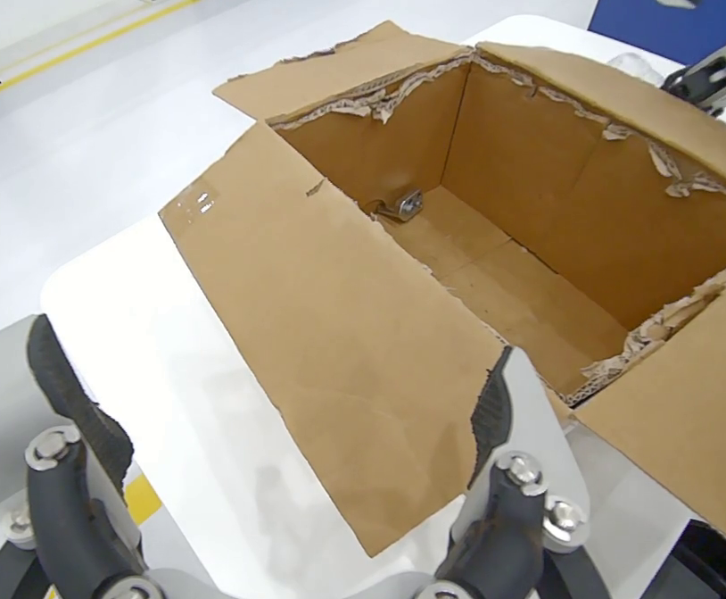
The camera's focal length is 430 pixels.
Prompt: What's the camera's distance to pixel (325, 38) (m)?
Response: 2.183 m

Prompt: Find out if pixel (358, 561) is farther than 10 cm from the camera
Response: Yes

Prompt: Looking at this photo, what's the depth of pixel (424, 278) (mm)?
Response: 247 mm

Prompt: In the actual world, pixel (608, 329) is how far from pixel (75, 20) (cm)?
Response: 308.5 cm

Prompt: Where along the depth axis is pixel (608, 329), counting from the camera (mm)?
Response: 437 mm

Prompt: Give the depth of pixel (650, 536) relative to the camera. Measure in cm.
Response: 32.6 cm

